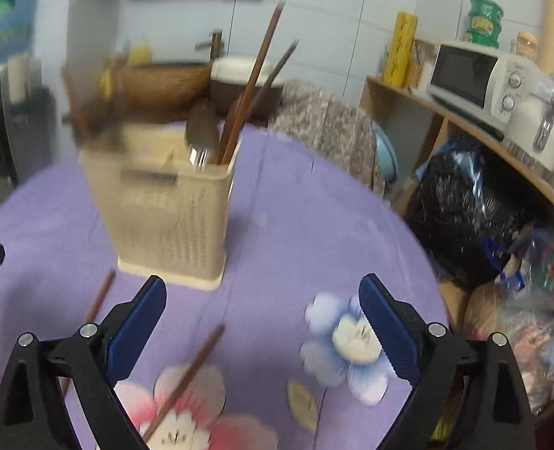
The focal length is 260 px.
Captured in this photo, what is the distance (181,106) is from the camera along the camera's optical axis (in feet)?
2.477

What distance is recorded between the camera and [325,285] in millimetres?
311

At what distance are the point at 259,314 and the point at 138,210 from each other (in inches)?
6.46

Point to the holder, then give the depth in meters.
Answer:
(166, 204), 0.196 meters

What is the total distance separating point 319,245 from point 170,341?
233 mm

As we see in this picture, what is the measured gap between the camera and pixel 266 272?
12.30 inches

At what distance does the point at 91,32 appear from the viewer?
23.77 inches

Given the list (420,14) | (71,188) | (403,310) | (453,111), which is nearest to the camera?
(403,310)

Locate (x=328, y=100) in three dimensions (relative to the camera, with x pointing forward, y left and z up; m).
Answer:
(0.719, -0.165, 0.384)

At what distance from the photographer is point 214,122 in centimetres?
20.9

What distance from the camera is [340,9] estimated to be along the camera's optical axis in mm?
833

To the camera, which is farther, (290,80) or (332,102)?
(290,80)

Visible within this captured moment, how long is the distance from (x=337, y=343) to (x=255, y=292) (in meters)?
0.110

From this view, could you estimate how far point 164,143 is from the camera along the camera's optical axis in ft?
0.750

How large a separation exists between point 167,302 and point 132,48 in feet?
4.075

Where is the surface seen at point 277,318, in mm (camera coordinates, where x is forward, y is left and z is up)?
(266, -1, -102)

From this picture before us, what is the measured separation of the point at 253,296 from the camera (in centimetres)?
28.3

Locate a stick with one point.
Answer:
(183, 378)

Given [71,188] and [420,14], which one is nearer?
[71,188]
